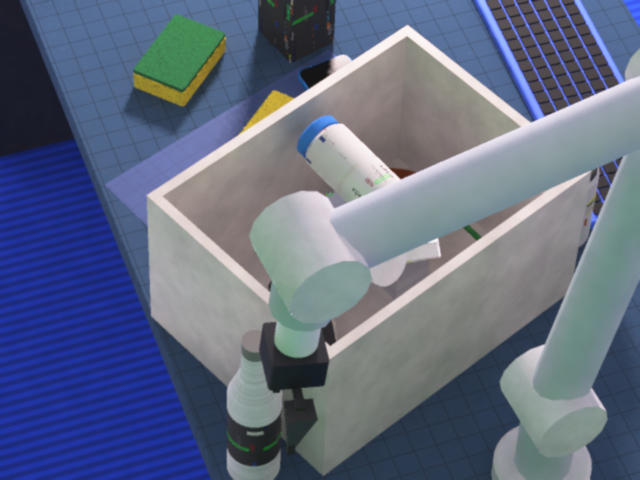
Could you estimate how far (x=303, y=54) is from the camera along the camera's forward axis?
10.675ft

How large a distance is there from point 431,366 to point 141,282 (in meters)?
0.378

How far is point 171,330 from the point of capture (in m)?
2.965

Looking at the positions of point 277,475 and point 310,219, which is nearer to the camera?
point 310,219

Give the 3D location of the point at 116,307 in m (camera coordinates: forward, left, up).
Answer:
(3.871, 0.310, -0.103)

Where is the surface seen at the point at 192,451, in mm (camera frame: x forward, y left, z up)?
(3708, 186, -309)

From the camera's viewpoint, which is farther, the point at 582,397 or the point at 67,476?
the point at 67,476

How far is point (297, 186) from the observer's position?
302.0 cm

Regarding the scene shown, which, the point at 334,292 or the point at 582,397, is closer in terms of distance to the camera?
the point at 334,292

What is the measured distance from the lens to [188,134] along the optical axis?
3.170 m

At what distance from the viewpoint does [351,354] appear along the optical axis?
2713 mm

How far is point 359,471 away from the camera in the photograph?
112.55 inches

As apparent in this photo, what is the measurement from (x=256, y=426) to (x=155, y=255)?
10.12 inches

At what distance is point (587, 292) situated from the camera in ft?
8.483

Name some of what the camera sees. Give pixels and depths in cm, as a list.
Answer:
- jar (343, 159): 286.6 cm
- bottle (253, 418): 273.9 cm

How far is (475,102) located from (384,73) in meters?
0.123

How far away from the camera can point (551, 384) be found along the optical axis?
2.686 metres

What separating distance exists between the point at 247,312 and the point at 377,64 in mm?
377
